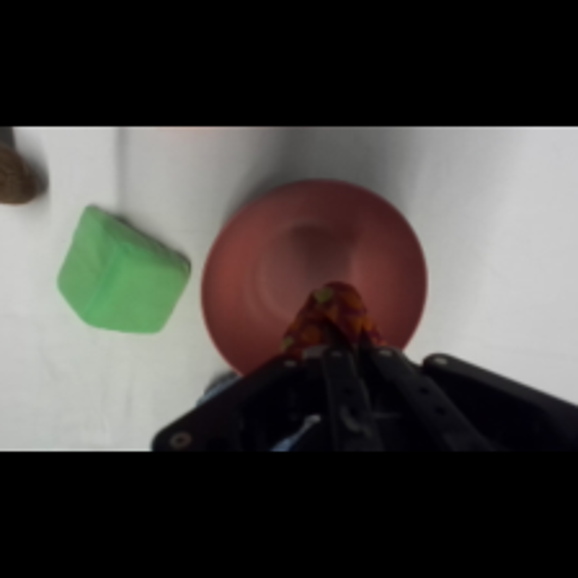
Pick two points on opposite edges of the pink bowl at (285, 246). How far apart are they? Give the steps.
True size ≈ 16.5 cm
Edge pixels: (203, 289), (422, 253)
Size in pixels = sqrt((422 - 203)^2 + (289 - 253)^2) = 222 px
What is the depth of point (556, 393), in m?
0.358
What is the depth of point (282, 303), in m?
0.297
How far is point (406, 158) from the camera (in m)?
0.271
